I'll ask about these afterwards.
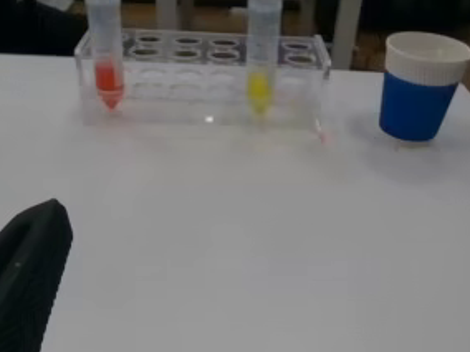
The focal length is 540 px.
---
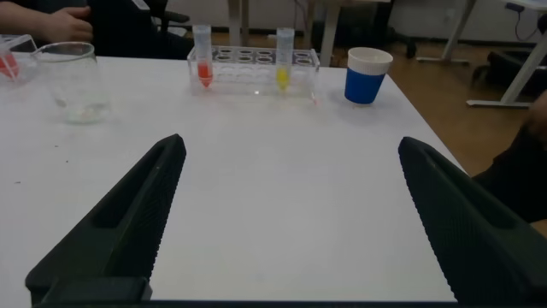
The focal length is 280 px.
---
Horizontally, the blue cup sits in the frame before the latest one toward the right.
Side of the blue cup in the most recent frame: right.
